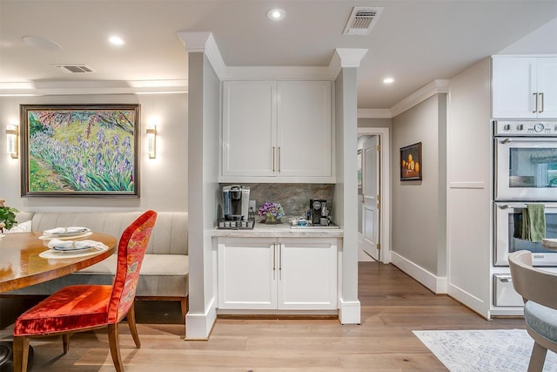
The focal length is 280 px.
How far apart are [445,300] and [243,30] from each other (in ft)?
11.1

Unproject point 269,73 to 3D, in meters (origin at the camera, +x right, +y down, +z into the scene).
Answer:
(-0.09, -1.15, 2.82)

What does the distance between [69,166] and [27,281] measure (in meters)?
2.47

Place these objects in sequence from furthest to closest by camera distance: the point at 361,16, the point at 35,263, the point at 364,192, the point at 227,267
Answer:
the point at 364,192 → the point at 227,267 → the point at 361,16 → the point at 35,263

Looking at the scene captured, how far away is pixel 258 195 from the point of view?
125 inches

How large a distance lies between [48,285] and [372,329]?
3.06 meters

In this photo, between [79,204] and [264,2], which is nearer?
[264,2]

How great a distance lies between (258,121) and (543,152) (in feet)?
8.76

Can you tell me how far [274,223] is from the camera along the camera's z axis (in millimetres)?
2959

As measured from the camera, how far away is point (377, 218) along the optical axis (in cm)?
458

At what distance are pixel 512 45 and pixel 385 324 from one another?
2788 millimetres

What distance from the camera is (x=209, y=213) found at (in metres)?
2.49

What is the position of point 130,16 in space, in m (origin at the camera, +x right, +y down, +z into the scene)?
(-1.06, -1.21, 1.98)

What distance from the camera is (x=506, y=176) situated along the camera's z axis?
253 centimetres

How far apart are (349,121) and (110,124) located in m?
2.83

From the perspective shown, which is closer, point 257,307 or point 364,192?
point 257,307

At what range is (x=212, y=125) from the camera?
259 cm

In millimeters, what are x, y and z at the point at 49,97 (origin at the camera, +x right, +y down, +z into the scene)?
(-2826, -1094, 3393)

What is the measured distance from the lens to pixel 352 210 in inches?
99.9

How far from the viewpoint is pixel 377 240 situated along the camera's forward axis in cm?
461

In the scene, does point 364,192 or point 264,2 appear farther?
point 364,192

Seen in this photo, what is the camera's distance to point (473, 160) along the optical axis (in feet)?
9.09

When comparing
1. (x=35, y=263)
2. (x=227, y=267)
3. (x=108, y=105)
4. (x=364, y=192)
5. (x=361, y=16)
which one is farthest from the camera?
(x=364, y=192)
